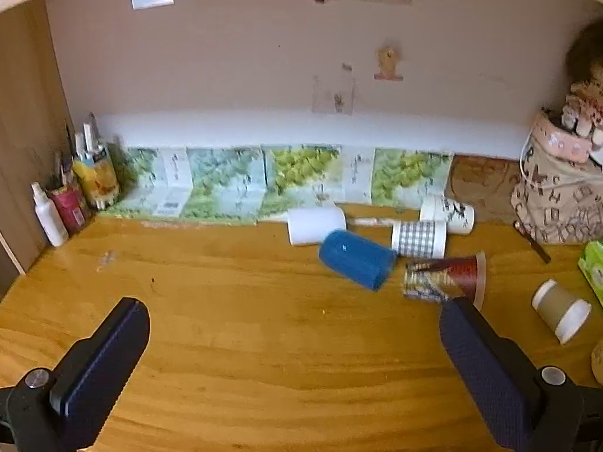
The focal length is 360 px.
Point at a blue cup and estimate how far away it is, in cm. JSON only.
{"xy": [358, 260], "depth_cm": 50.0}
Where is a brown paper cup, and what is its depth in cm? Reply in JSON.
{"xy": [561, 311], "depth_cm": 37.9}
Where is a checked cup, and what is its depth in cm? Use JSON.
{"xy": [419, 239], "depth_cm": 52.2}
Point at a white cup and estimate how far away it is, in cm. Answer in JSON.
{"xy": [314, 225], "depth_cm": 57.3}
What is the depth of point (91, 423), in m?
0.065
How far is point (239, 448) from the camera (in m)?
0.325
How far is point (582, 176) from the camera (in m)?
0.460
